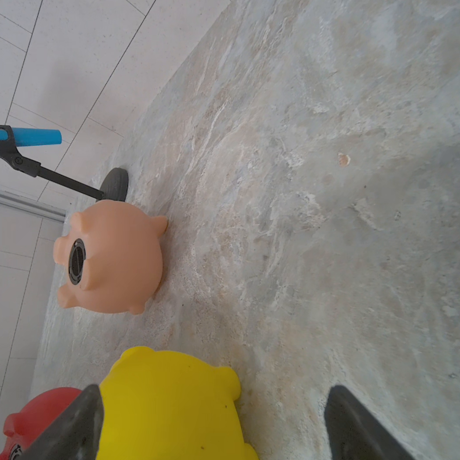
1. How broad is the peach-pink piggy bank near (110, 252)? Give it in mm. Leave out the unit.
121
2. How far does the camera sit from the peach-pink piggy bank near (110, 252)? Give it in mm. Leave out the unit.
288
